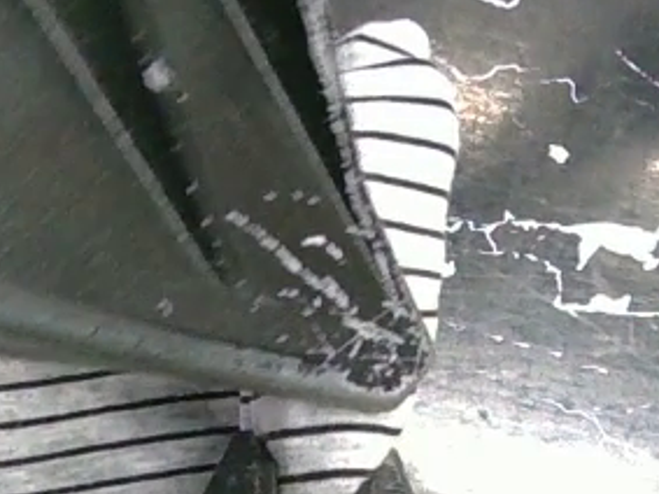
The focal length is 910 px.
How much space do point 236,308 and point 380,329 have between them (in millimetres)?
23

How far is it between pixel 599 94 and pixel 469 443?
0.07 metres

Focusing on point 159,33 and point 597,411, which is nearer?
point 159,33

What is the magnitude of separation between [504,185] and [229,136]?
89 mm

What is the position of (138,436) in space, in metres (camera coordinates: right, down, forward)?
(-0.034, 0.034, 0.160)

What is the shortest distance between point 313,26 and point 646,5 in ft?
0.36

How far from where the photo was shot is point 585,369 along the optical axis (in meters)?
0.17

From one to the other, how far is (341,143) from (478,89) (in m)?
0.08

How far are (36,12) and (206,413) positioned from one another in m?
0.09

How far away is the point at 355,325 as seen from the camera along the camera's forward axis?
0.362ft

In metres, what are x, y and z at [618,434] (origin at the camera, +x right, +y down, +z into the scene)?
(0.053, 0.034, 0.162)

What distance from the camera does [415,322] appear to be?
0.12 meters

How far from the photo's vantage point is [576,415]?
163 mm

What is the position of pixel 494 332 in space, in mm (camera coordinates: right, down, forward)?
(31, 16, 167)

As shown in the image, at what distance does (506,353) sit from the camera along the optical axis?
16.6 centimetres

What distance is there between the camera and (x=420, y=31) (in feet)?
0.61

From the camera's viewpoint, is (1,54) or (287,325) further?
(287,325)

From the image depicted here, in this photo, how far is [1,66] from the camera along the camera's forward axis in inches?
3.19

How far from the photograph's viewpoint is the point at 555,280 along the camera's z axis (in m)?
0.17

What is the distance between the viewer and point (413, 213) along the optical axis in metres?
0.17

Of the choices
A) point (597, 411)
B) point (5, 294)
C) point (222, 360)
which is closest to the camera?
point (5, 294)

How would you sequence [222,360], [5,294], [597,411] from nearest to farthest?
1. [5,294]
2. [222,360]
3. [597,411]

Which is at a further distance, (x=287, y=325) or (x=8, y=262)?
(x=287, y=325)
